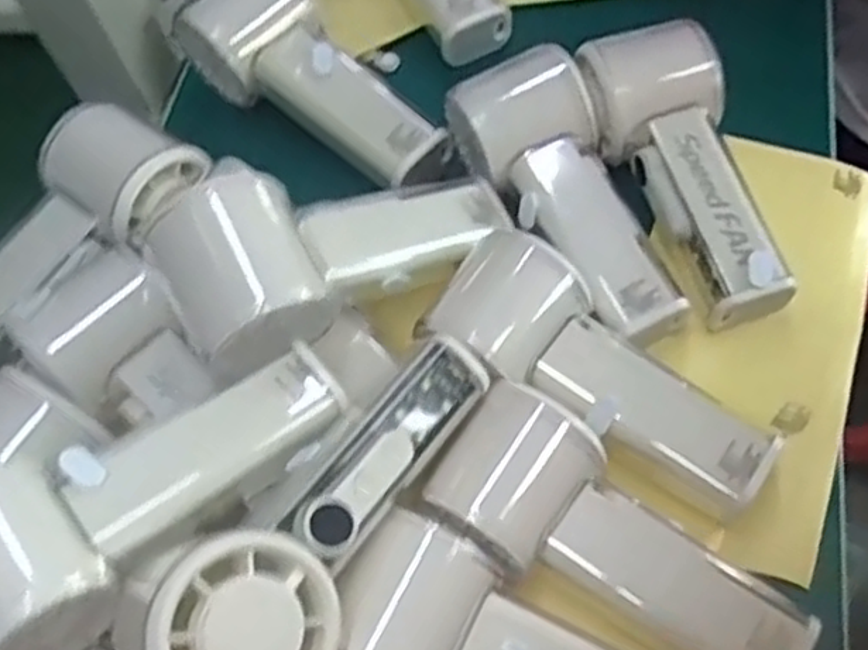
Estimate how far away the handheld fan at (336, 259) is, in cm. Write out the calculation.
Endpoints: (190, 346), (489, 187)
Real size ≈ 14.1 cm
Size in pixels = √((489 - 190)² + (346 - 187)²) = 339 px
Focal length ≈ 920 px
Depth = focal length × real size / size in pixels = 920 × 14.1 / 339 = 38.3 cm
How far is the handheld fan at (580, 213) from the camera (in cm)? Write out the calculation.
Endpoints: (509, 58), (643, 345)
Real size ≈ 14.6 cm
Size in pixels = √((643 - 509)² + (345 - 58)²) = 317 px
Depth = focal length × real size / size in pixels = 920 × 14.6 / 317 = 42.4 cm
